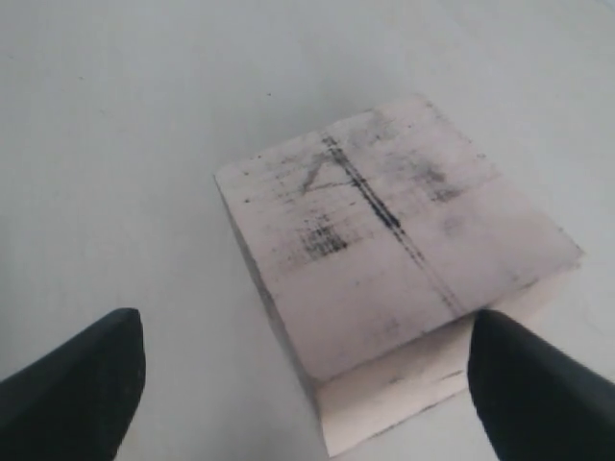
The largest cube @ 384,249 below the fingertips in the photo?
no
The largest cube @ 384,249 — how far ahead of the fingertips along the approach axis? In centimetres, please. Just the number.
1.1
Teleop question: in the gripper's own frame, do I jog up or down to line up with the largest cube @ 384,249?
up
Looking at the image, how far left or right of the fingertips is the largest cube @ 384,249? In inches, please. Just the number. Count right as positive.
0.7
